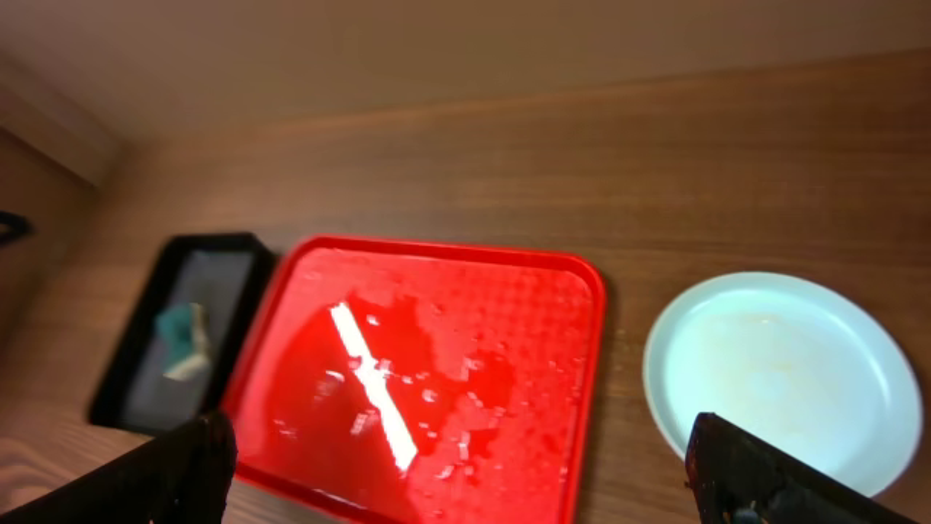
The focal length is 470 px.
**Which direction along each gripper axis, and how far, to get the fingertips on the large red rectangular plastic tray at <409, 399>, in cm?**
Left by 5.5 centimetres, down by 26.0 centimetres, forward by 30.9 centimetres

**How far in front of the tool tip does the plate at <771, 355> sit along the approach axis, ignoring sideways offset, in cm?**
25.4 centimetres

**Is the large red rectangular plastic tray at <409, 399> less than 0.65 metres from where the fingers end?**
Yep

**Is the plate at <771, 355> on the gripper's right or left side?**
Right

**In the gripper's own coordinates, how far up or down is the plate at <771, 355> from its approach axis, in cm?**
Down by 16.5 centimetres

